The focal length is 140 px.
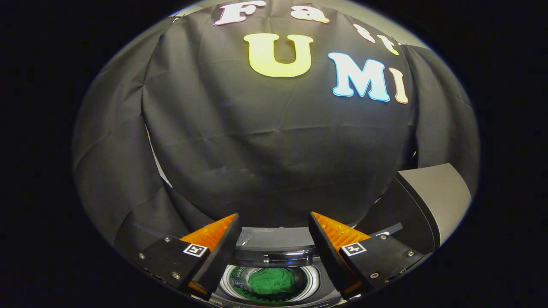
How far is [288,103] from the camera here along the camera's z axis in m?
0.56

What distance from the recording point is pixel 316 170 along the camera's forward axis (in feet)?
2.37

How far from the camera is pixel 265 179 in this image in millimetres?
704

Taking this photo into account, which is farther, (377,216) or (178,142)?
(178,142)

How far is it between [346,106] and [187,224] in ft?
3.53

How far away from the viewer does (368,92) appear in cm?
54.5

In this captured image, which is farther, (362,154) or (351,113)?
(362,154)

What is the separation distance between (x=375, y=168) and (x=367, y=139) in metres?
0.26

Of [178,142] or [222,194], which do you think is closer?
[178,142]

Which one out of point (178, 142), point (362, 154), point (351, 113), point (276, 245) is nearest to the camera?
point (276, 245)

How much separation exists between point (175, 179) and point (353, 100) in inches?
38.69

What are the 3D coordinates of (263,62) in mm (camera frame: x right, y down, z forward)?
(-60, -479, 457)

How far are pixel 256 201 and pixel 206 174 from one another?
318 mm

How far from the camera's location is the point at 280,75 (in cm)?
50.1

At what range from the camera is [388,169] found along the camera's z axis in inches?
30.62

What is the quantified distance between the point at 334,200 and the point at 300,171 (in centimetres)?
36.1

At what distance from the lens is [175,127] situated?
0.45m

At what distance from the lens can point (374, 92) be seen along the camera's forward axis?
1.776ft

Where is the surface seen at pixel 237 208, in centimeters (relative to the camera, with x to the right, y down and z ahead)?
(-22.6, 31.8, 73.1)

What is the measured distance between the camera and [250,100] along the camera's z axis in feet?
1.72

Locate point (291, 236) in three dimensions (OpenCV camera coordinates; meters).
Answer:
(0.034, 0.221, 0.301)

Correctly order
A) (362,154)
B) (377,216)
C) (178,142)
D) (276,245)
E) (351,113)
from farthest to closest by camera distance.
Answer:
(362,154)
(351,113)
(178,142)
(276,245)
(377,216)

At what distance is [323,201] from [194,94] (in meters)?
0.95
